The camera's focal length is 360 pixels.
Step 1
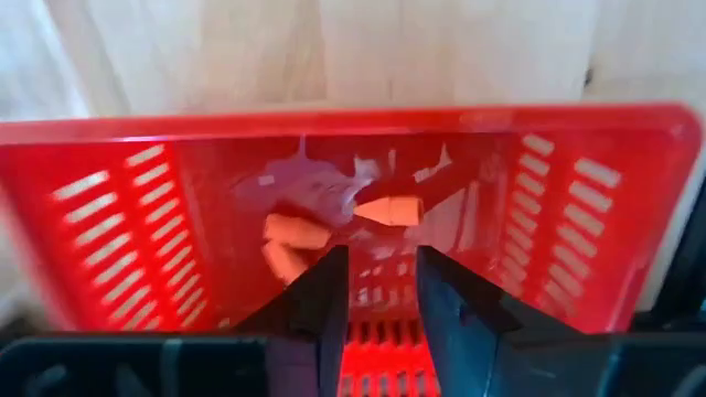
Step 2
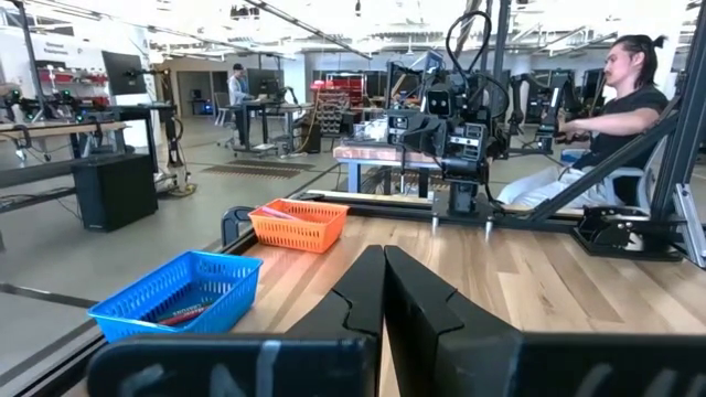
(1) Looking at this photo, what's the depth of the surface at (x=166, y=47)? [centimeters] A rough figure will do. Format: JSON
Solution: {"value_cm": 492}
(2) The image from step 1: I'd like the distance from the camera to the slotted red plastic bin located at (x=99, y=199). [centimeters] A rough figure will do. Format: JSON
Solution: {"value_cm": 11}
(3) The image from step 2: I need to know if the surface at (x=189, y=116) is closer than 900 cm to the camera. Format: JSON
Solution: {"value": true}
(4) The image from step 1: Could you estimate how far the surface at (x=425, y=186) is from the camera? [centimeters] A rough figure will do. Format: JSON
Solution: {"value_cm": 14}
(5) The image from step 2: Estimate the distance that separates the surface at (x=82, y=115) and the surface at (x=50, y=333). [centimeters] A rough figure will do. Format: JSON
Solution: {"value_cm": 236}
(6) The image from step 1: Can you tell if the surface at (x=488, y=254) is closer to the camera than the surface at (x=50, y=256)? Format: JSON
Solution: {"value": false}
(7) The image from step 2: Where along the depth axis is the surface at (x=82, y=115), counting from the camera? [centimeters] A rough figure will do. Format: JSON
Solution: {"value_cm": 323}
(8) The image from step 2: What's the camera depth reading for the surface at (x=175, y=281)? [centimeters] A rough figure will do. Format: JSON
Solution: {"value_cm": 45}
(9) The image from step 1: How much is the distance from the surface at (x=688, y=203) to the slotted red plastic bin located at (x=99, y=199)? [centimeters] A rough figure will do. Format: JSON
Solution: {"value_cm": 22}
